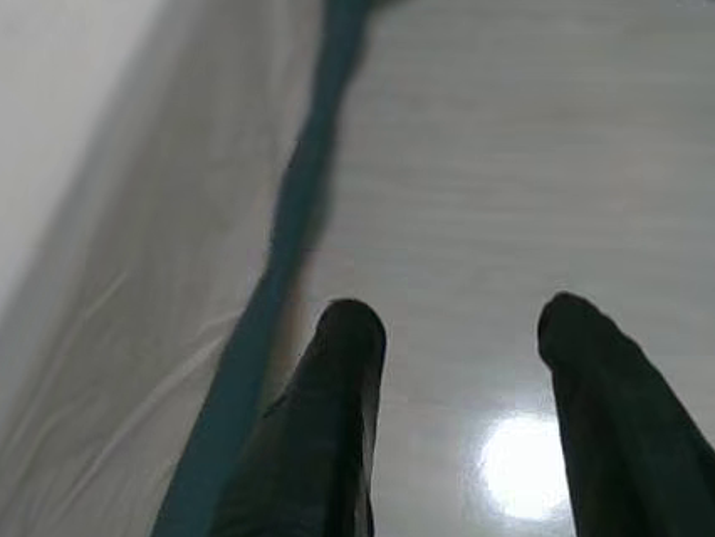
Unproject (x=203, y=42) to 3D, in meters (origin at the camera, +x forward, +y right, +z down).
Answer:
(0.639, -0.143, -0.210)

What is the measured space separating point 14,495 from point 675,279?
732 mm

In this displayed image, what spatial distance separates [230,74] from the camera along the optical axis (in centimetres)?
67.8

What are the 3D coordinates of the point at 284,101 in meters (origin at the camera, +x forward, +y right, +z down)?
(0.766, -0.081, -0.187)

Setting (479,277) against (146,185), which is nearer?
(146,185)

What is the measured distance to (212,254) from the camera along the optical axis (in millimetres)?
671

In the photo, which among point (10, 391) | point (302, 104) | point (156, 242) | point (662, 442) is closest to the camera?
point (662, 442)

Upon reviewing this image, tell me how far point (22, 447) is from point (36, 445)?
11 mm

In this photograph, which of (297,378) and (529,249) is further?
(529,249)

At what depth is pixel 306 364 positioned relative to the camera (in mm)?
88

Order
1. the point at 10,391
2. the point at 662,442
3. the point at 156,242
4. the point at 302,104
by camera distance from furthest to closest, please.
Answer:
1. the point at 302,104
2. the point at 156,242
3. the point at 10,391
4. the point at 662,442

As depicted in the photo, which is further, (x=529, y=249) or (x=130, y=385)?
(x=529, y=249)

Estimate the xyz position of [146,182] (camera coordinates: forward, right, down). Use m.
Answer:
(0.582, -0.174, -0.072)

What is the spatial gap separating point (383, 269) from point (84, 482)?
18.35 inches

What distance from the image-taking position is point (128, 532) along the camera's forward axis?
1.987ft

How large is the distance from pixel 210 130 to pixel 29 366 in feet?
0.87

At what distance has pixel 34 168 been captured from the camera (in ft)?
1.75

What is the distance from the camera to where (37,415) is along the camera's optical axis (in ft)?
1.67

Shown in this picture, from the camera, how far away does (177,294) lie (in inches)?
24.85

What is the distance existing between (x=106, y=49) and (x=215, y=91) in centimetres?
10.7

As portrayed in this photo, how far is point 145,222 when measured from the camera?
1.925 feet

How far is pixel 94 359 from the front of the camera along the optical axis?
554 mm
